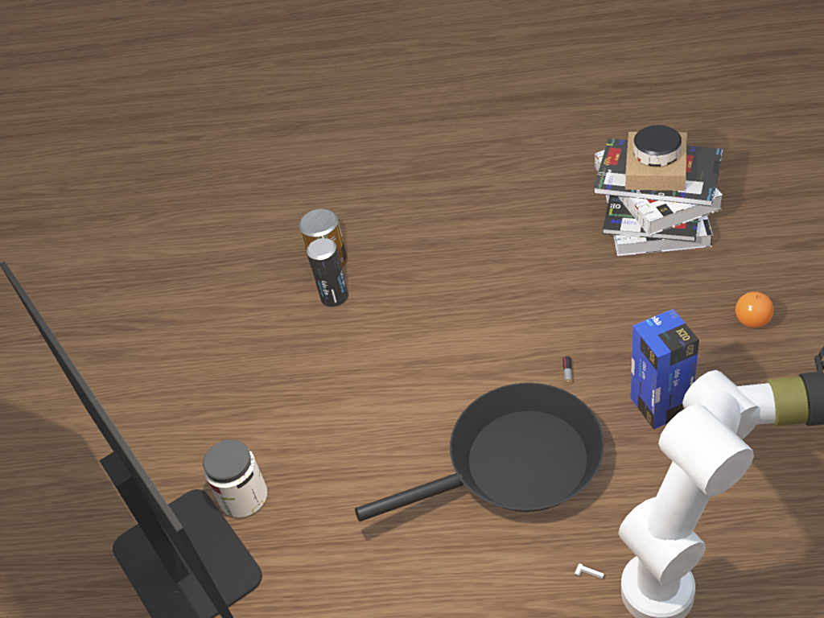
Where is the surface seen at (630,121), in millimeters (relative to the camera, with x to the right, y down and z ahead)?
(457, -391, 2206)

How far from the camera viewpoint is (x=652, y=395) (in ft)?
5.357

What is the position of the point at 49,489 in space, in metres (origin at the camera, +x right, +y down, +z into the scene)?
(-0.606, 0.302, 1.764)

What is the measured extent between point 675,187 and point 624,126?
332mm

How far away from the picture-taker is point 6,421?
73.96 inches

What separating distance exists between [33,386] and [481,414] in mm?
831

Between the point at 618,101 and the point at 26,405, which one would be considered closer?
the point at 26,405

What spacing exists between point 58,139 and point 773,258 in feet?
5.218

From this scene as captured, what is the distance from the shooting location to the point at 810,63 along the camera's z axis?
7.407 feet

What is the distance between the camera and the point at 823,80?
7.258 ft

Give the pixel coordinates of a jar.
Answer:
[235,478]

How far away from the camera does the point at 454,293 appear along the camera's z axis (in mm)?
1943

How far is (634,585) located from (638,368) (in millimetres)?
342

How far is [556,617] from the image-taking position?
1.494 meters

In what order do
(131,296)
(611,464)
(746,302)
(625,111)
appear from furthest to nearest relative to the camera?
(625,111) > (131,296) > (746,302) > (611,464)

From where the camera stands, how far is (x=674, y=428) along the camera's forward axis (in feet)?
4.206

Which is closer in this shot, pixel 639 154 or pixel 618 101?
pixel 639 154

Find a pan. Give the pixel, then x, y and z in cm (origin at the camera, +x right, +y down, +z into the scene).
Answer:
(516, 451), at (16.7, 22.8, 168.7)

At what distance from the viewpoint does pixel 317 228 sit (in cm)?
194.7
